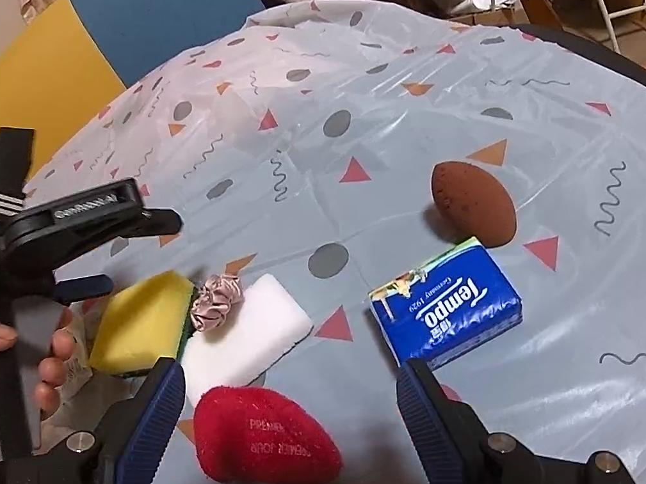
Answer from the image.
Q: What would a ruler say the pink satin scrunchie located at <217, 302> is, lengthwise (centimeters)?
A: 4.7 cm
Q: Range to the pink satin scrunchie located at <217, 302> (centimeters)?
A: 24.8 cm
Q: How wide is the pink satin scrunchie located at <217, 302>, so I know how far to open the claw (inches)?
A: 1.0 in
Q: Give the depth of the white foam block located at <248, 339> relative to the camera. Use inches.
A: 10.0 in
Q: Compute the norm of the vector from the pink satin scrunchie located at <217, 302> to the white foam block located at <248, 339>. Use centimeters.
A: 3.3 cm
